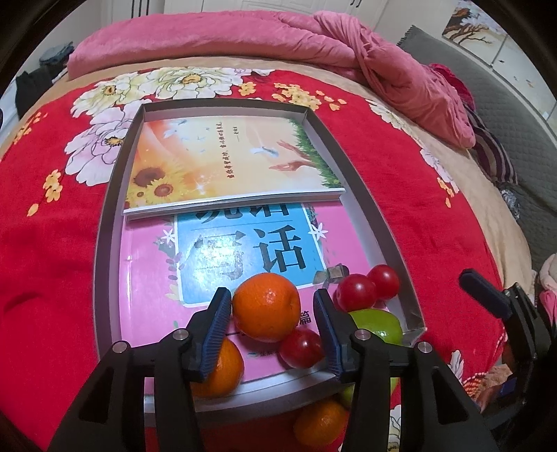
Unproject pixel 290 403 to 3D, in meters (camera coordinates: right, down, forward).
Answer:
(0.009, 0.092, 0.093)

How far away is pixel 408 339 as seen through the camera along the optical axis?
13.1cm

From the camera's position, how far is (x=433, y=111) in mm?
435

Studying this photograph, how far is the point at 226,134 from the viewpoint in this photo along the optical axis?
8.43 inches

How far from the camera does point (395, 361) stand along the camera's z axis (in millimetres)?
63

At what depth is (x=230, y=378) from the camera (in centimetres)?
9.2

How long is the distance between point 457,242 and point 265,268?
29.8 cm

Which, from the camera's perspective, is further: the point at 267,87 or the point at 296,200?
the point at 267,87

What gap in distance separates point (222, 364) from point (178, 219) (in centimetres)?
11.6

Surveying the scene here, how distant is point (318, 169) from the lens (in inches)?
8.55

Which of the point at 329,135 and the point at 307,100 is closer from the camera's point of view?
the point at 329,135

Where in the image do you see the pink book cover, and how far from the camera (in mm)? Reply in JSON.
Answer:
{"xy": [209, 275], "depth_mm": 146}

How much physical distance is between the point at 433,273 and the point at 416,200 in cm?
10.7

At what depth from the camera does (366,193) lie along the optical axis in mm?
195

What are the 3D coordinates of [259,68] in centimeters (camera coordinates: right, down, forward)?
(-3.4, -39.9, 38.9)

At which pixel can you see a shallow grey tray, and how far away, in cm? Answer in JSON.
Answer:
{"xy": [379, 216], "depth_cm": 18.2}

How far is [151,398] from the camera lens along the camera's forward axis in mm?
90

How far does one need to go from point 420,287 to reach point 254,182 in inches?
7.96

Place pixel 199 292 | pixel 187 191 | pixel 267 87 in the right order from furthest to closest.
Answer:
pixel 267 87 → pixel 187 191 → pixel 199 292
